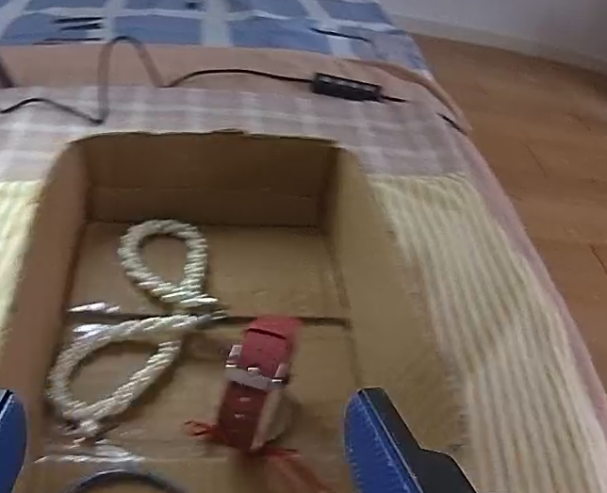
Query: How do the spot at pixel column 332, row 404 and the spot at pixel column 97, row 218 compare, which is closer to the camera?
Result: The spot at pixel column 332, row 404
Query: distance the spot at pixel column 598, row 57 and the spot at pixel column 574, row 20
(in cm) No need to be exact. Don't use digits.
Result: Eighteen centimetres
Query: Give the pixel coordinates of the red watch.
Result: column 258, row 384
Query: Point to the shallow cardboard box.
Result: column 364, row 264
